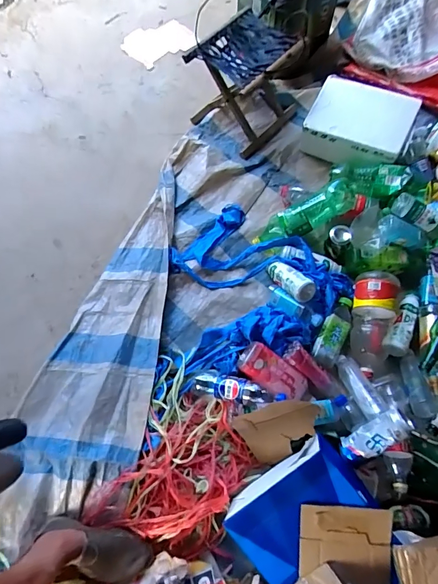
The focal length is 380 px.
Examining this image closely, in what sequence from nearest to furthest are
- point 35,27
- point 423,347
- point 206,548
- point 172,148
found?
point 206,548 < point 423,347 < point 172,148 < point 35,27

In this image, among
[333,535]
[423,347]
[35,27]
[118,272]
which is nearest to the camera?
[333,535]

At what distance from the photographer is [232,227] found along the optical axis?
4.236 ft

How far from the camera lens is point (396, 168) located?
126.9cm

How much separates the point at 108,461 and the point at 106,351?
29.7 centimetres

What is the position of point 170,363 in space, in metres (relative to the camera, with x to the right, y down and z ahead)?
(-0.140, 0.205, 1.092)

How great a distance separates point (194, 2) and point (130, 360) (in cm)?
211.9

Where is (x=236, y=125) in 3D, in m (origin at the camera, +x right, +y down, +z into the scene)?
(0.070, -0.659, 1.506)

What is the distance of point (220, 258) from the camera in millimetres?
1262

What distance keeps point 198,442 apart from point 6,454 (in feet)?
1.59

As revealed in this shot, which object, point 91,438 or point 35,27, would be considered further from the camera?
point 35,27

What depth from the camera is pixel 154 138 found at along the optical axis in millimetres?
1554

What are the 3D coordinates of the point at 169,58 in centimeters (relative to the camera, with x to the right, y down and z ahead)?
(-22.8, -108.4, 176.5)

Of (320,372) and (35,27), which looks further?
(35,27)

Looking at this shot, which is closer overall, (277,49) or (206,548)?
(206,548)

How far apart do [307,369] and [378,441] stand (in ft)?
0.77

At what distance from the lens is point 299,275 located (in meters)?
1.08

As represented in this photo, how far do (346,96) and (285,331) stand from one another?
2.917 ft

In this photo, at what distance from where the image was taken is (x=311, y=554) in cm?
85.9

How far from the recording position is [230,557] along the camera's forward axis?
938mm

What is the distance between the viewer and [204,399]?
1.06 meters

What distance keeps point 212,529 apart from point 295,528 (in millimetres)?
221

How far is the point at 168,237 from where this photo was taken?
127.6 cm
